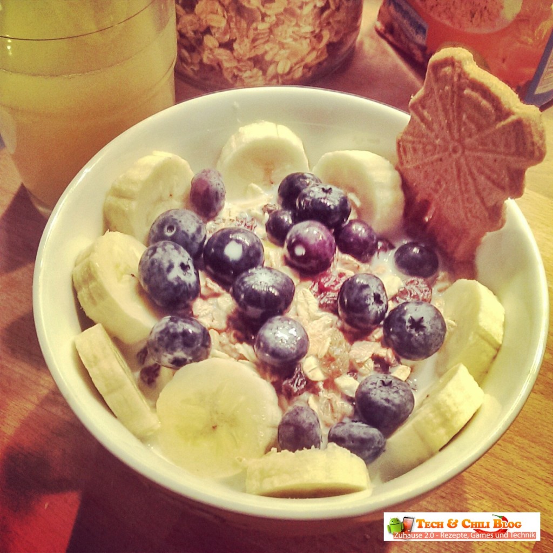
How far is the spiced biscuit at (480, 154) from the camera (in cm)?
19.5
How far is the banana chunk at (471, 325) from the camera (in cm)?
18.7
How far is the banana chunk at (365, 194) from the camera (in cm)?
21.8
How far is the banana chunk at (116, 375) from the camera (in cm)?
17.1
